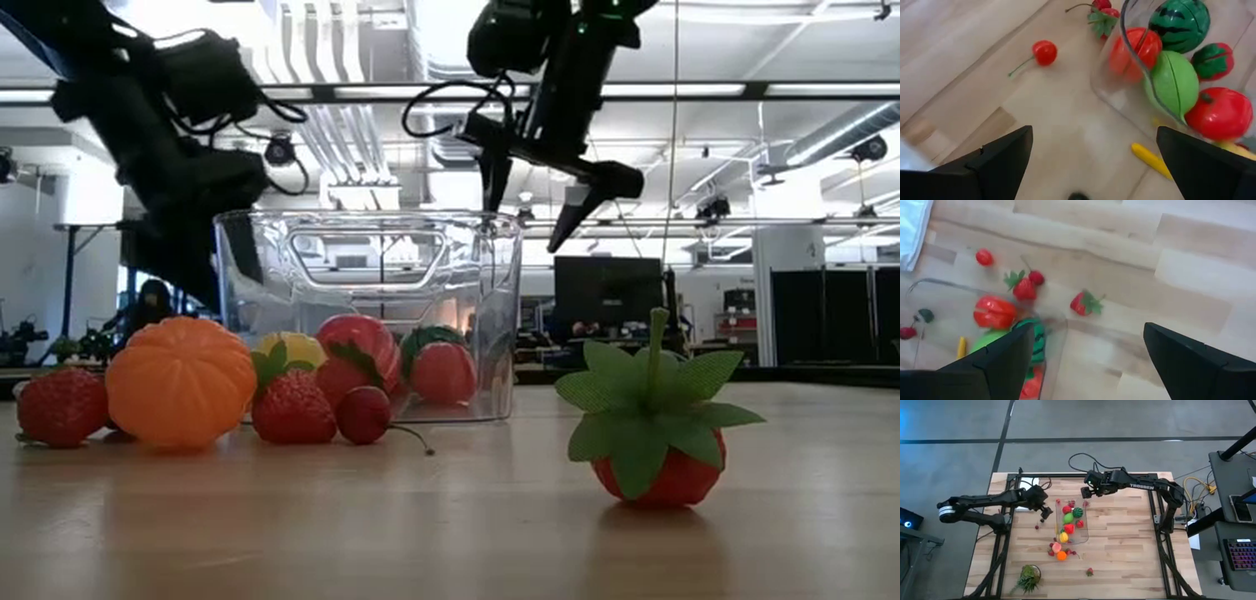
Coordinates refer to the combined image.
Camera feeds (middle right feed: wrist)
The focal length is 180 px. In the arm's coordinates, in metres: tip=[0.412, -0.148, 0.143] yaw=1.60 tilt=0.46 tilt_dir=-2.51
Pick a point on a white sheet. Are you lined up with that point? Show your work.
White sheet: at (913, 227)
Where the gripper would land: (1114, 314)
Gap right in the picture ≈ -0.343 m
Gap up in the picture ≈ 0.147 m
Picture right, in the arm's axes = (cos(yaw), sin(yaw)) = (cos(1.60), sin(1.60)) = (-0.029, 1.000)
Picture up, in the arm's axes = (-sin(yaw), cos(yaw)) = (-1.000, -0.029)
Move = gap right × picture right + gap up × picture up = -0.343 × (-0.029, 1.000) + 0.147 × (-1.000, -0.029) = (-0.137, -0.347) m
New position = tip + move = (0.412, -0.148) + (-0.137, -0.347) = (0.275, -0.495) m
Length of the move = √((-0.137)² + (-0.347)²) = 0.373 m
Lined up (within 0.02 m)? 0.373 ≥ 0.02, so no
